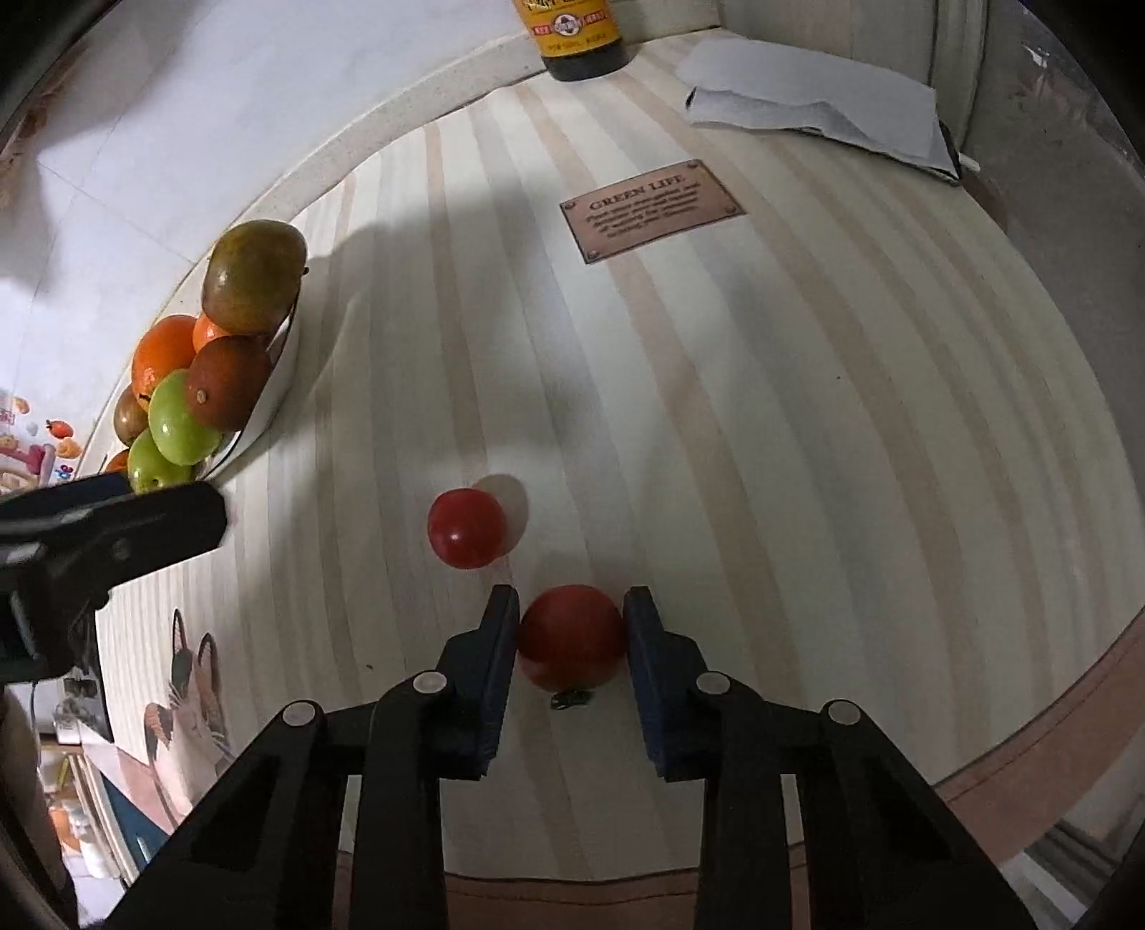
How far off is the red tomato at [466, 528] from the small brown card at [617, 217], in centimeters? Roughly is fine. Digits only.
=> 14
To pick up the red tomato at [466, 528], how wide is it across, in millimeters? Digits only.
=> 25
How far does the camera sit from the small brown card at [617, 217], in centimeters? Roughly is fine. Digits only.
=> 17
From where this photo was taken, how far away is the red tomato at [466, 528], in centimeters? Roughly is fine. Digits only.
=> 13
